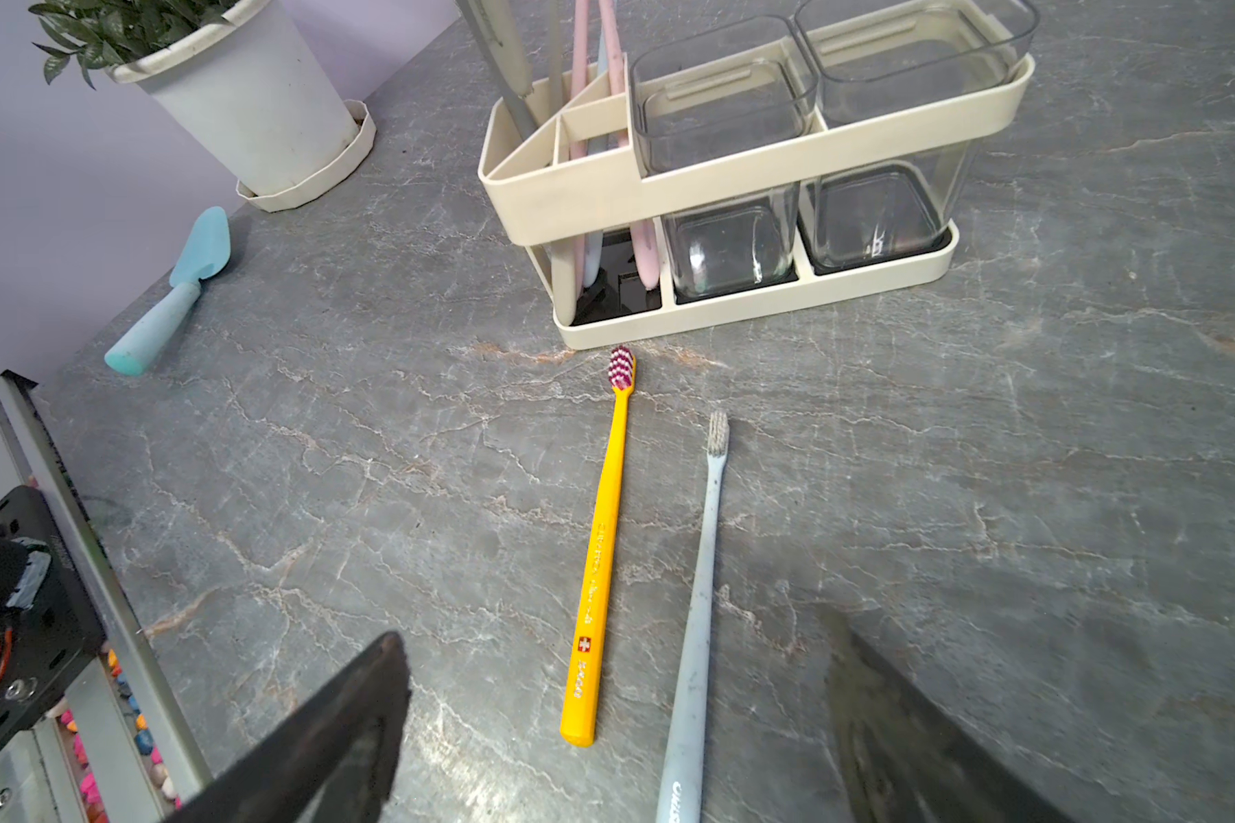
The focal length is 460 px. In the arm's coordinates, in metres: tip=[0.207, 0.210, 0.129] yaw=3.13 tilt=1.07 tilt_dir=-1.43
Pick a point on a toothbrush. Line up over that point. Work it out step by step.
Toothbrush: pixel (589, 624)
Spot straight below the gripper: (687, 696)
Offset right in the picture ≈ -0.040 m
Offset up in the picture ≈ 0.026 m
Picture right, in the arm's axes = (cos(yaw), sin(yaw)) = (cos(3.13), sin(3.13)) = (-1.000, 0.012)
Picture up, in the arm's axes = (-sin(yaw), cos(yaw)) = (-0.012, -1.000)
Move = offset right × picture right + offset up × picture up = -0.040 × (-1.000, 0.012) + 0.026 × (-0.012, -1.000) = (0.040, -0.026) m
Goal = tip + move = (0.207, 0.210) + (0.040, -0.026) = (0.247, 0.184) m
Distance to move = √(0.040² + (-0.026)²) = 0.048 m
Already lined up (within 0.02 m)? 0.048 ≥ 0.02, so no
